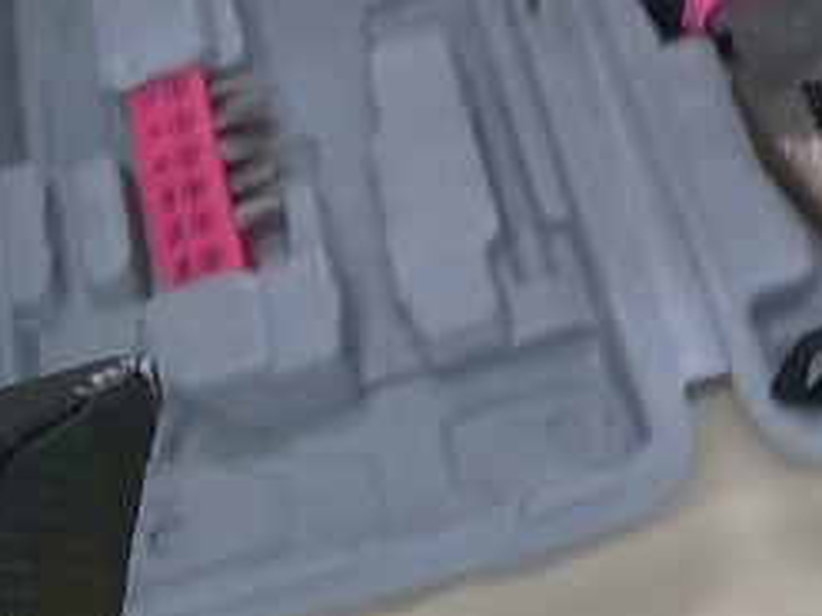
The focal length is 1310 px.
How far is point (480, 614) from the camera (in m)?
0.213
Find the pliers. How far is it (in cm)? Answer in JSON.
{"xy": [817, 91], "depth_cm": 23.0}
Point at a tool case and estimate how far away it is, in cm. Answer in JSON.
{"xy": [537, 241], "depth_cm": 22.9}
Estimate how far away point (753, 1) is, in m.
0.241
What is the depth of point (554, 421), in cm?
21.9
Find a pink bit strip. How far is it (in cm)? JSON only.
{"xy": [188, 208], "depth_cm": 23.9}
